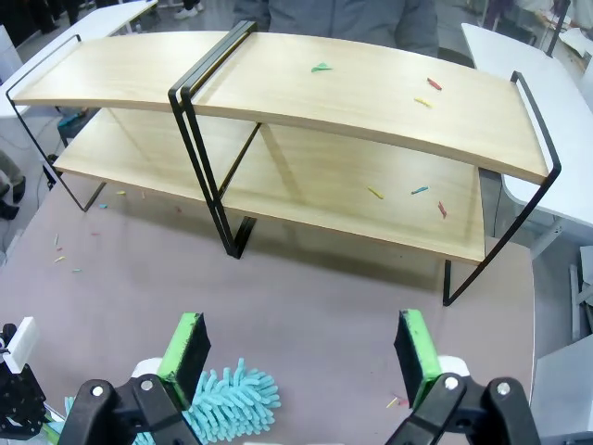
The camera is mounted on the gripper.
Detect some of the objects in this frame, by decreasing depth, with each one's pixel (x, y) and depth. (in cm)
white table: [99, 23], 147.1 cm
white table: [565, 113], 91.4 cm
wooden shelf: [372, 190], 49.3 cm
blue duster: [242, 402], 42.9 cm
wooden shelf: [392, 96], 33.5 cm

